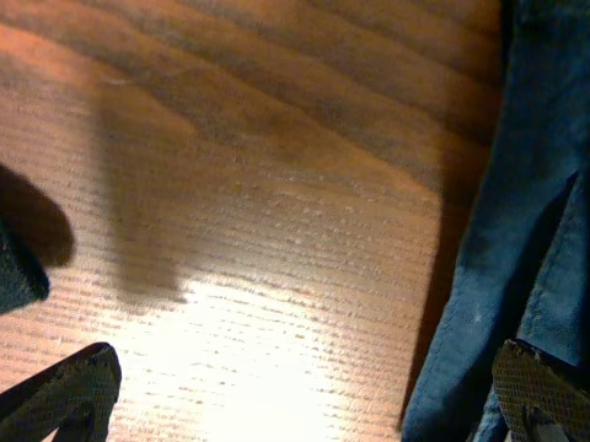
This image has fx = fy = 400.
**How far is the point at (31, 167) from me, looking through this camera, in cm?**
11.4 centimetres

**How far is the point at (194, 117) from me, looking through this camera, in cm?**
11.4 centimetres

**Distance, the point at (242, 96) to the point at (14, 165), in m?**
0.067 metres

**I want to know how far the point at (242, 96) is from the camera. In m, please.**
0.114 metres

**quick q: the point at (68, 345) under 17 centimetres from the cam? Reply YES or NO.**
YES

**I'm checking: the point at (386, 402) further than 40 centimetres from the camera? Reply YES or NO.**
NO

